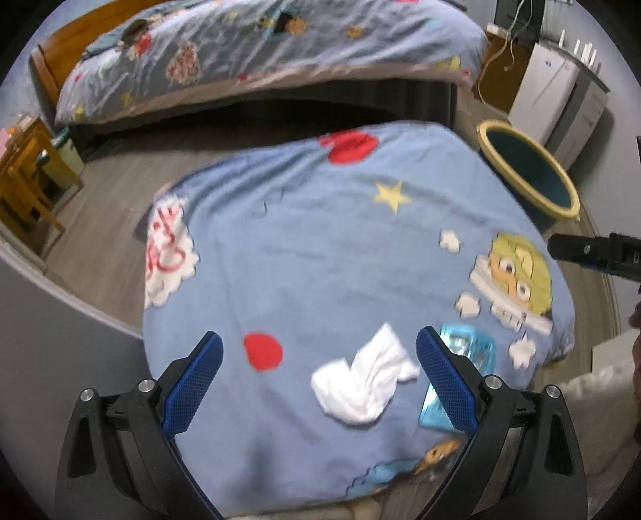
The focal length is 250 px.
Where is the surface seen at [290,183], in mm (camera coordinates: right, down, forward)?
(-37, -100, 292)

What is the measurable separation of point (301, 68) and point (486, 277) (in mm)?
584

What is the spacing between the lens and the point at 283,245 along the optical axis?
253 millimetres

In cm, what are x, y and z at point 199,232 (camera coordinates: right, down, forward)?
(-13.8, -3.6, 25.6)

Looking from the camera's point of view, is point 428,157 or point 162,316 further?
point 428,157

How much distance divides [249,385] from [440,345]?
160 mm

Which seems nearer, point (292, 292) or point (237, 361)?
point (237, 361)

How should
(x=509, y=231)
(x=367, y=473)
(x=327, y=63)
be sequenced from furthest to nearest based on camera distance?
(x=327, y=63) > (x=509, y=231) > (x=367, y=473)

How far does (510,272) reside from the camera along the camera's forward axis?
9.22 inches

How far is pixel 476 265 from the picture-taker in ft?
0.789

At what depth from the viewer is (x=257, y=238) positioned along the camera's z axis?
25.7 cm

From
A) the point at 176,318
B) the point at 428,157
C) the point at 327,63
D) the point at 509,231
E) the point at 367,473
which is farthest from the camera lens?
the point at 327,63

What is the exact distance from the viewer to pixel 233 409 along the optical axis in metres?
0.172

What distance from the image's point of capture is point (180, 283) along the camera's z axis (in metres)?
0.227

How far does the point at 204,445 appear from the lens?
153mm

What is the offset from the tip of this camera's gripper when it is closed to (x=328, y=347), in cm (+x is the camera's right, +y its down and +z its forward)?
(0.7, 3.6, 7.3)

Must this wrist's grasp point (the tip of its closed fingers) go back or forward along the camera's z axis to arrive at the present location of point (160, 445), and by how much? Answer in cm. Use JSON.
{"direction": "back", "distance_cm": 9.1}

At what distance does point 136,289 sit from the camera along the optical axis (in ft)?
1.566

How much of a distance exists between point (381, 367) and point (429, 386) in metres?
0.048

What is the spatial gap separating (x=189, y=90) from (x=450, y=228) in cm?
81.5

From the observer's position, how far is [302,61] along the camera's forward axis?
44.6cm

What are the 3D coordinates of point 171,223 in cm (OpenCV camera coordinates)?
(-17.7, -4.9, 25.1)

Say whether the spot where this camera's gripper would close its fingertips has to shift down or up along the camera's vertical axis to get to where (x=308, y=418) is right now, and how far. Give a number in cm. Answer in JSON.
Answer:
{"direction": "down", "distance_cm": 9.0}

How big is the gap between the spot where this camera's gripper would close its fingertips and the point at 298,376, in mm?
85

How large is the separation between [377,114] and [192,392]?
96.9cm

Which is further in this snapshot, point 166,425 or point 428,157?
point 428,157

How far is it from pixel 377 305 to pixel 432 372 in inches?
5.31
